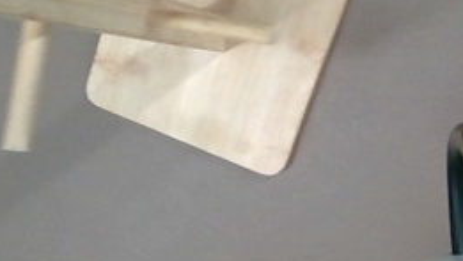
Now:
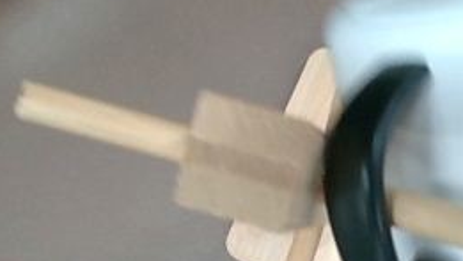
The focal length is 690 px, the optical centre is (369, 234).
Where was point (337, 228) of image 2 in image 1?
moved
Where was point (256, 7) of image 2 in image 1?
out of view
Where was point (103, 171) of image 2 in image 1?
out of view
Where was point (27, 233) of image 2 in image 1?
out of view
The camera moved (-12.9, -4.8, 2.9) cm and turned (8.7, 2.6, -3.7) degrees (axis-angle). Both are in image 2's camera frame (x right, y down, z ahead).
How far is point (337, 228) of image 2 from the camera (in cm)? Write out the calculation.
In image 1: it moved, so can't triangulate
Estimated depth: about 15.9 cm
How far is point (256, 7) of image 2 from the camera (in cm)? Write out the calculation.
In image 1: out of view, so can't triangulate
Estimated depth: about 48.5 cm
